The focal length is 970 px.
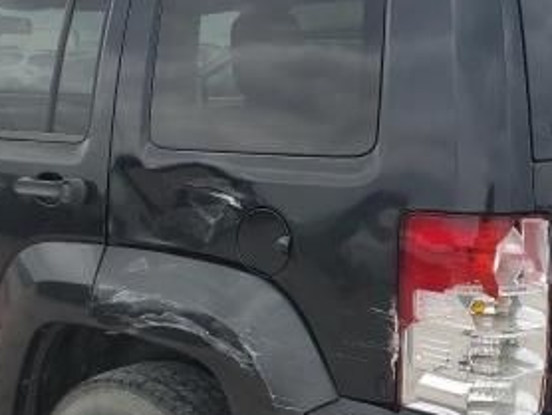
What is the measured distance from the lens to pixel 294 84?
2.12 metres

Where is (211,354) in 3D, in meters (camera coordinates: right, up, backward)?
(-0.14, -0.32, -2.11)

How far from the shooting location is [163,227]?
2258mm

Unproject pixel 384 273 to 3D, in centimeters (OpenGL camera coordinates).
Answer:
(21, -13, -191)

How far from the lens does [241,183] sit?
7.00ft

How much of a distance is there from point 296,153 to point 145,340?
1.93 feet

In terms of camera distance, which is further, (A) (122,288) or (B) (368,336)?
(A) (122,288)

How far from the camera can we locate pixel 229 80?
2246 millimetres

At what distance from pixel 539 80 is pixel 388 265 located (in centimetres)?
47

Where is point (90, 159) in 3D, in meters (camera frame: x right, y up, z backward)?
(-0.47, 0.12, -2.43)

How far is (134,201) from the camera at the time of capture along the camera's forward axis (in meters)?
2.32

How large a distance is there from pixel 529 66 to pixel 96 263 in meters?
1.11

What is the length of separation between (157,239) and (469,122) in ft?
2.61

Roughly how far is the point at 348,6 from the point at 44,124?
0.97 m

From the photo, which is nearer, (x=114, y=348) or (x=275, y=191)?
(x=275, y=191)

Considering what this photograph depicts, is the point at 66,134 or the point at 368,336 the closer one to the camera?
the point at 368,336

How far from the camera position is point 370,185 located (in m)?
1.94

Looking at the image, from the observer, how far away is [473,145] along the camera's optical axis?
185 centimetres

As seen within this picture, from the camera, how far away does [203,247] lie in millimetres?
2181

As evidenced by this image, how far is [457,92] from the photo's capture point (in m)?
1.88

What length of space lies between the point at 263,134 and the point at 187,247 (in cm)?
31
